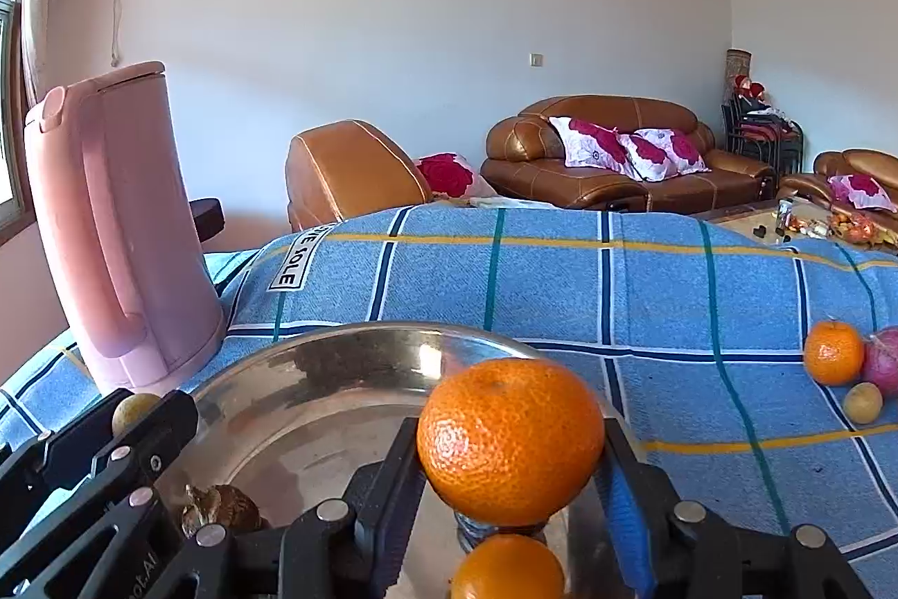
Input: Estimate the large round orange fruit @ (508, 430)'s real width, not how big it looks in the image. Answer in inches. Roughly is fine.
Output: 2 inches.
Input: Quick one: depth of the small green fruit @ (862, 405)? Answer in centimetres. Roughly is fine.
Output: 19 centimetres.
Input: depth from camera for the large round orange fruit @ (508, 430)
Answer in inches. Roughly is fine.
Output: 4 inches.
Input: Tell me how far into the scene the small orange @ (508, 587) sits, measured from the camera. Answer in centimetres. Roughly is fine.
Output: 12 centimetres.
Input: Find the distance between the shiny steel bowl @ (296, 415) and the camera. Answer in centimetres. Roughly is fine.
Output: 21 centimetres.
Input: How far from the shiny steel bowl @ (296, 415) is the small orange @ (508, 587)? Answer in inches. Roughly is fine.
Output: 6 inches.
